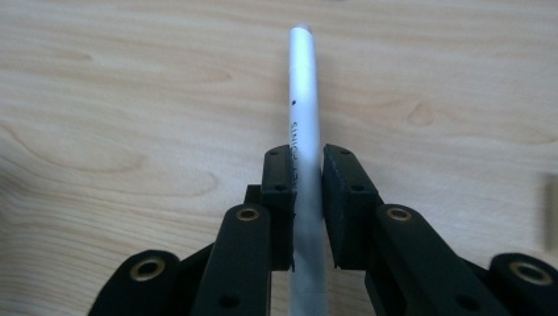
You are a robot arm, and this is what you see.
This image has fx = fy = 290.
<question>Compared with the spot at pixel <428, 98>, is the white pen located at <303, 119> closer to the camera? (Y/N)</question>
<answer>Y.</answer>
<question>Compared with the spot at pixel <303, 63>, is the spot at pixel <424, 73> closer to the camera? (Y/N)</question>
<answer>N.</answer>
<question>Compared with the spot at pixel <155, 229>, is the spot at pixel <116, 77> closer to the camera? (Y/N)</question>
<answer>N.</answer>
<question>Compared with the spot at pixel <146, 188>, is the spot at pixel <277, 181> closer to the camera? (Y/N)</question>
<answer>Y.</answer>
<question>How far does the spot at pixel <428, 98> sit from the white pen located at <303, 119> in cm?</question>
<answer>7.6 cm.</answer>
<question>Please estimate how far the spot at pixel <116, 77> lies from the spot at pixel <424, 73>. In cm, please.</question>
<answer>18.0 cm.</answer>
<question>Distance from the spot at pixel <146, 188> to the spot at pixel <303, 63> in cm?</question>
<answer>9.6 cm.</answer>
